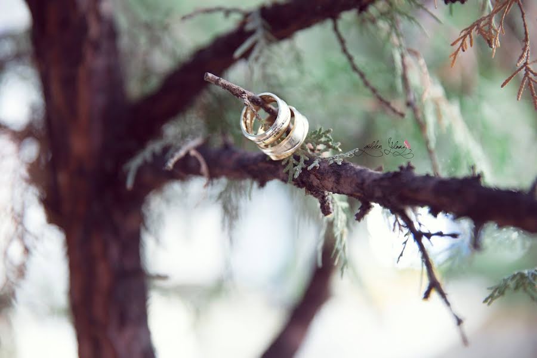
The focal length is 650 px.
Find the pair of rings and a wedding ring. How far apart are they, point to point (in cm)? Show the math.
Pair of rings: pixel (277, 129), depth ≈ 25.0 cm
Wedding ring: pixel (290, 138), depth ≈ 25.6 cm
Offset across the image ≈ 0.6 cm
Depth offset = 25.6 - 25.0 = 0.6 cm
Total distance = sqrt(offset across the image^2 + depth offset^2) = sqrt(0.6^2 + 0.6^2) = 0.8 cm
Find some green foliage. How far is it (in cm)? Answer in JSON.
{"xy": [338, 230], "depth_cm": 28.9}
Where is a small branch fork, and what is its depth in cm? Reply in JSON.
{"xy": [429, 267], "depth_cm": 23.6}
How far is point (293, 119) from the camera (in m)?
0.263
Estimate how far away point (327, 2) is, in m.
0.303
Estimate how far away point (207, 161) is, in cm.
33.6
